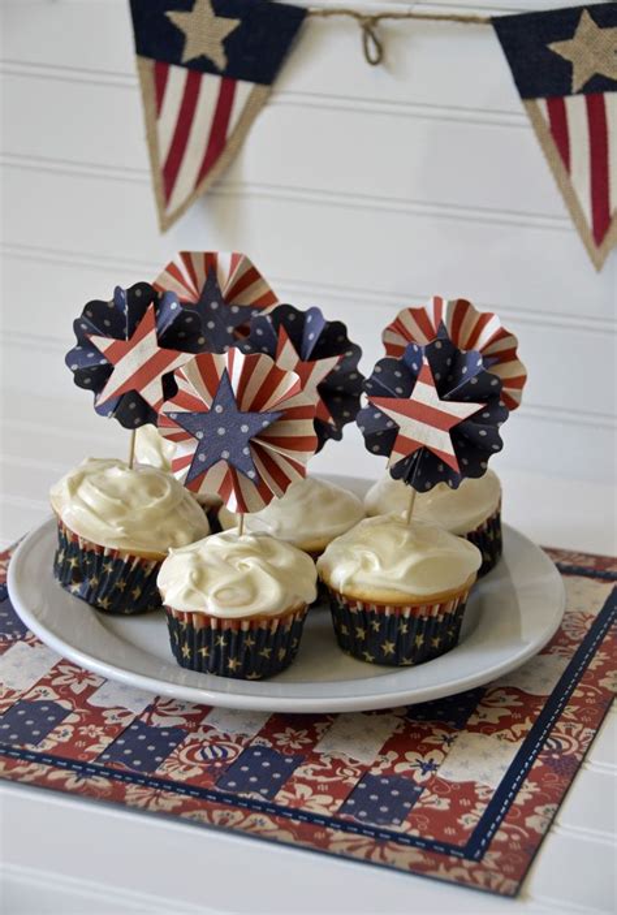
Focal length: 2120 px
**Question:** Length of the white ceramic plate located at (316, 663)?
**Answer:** 24.0 centimeters

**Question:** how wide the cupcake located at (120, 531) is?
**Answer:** 7.0 centimeters

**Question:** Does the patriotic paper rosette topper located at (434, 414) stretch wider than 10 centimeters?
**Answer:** no

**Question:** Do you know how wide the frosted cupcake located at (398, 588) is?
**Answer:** 7.2 centimeters

